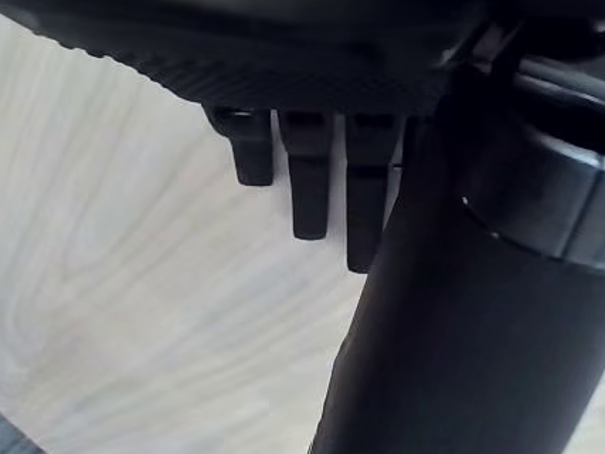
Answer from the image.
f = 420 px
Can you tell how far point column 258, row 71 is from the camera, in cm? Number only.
6.6
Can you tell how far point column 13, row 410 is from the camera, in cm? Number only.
52.8
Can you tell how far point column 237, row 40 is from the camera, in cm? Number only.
5.6
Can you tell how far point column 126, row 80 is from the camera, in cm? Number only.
18.0
